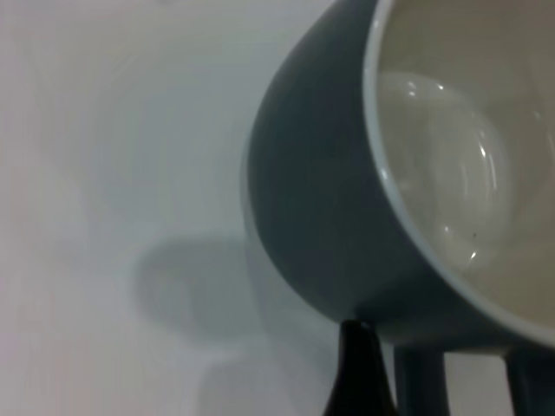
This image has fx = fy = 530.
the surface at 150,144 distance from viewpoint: 0.163 m
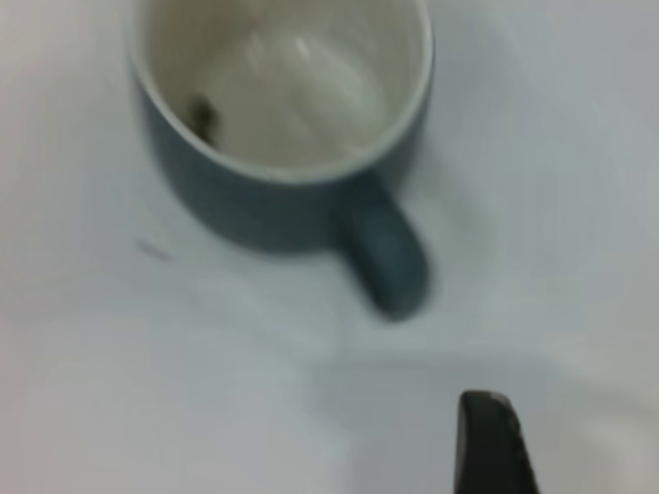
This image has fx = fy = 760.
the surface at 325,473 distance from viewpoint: 0.280 m
